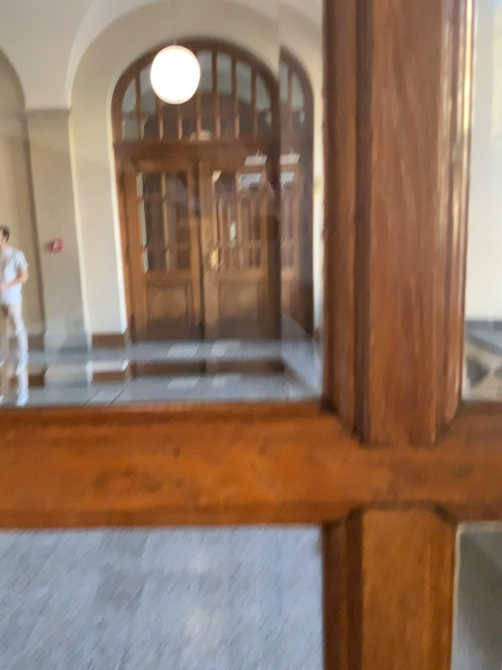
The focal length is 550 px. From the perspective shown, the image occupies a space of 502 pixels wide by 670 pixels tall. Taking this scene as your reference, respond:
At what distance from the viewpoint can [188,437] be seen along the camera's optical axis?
10.9 inches

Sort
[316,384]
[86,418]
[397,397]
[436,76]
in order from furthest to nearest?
[316,384] → [86,418] → [397,397] → [436,76]

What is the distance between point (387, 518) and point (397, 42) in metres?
0.21

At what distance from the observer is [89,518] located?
270 mm

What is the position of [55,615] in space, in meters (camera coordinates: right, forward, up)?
(-0.82, 2.32, -1.21)

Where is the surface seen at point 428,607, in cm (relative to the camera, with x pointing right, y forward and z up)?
(8, 25, -13)

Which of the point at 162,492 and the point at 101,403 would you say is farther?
the point at 101,403

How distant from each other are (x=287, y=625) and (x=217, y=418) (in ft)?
7.25

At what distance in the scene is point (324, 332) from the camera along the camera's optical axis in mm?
269

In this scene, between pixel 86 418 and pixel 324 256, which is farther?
pixel 86 418

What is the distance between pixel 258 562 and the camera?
2.43 m

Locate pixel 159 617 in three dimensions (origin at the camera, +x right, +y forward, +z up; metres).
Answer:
(-0.37, 2.25, -1.18)

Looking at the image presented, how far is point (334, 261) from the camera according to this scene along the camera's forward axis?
26 cm

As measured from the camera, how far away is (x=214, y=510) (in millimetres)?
265

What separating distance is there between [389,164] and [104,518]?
0.21m

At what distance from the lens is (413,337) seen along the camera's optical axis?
0.83ft

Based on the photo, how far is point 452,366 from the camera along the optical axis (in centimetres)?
26

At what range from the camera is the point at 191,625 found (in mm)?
2205

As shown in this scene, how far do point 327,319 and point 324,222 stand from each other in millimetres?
46

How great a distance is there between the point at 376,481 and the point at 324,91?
0.18 metres

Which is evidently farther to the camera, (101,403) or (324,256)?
(101,403)

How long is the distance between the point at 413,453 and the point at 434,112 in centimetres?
16

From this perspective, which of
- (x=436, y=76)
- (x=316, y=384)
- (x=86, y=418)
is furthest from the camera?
(x=316, y=384)
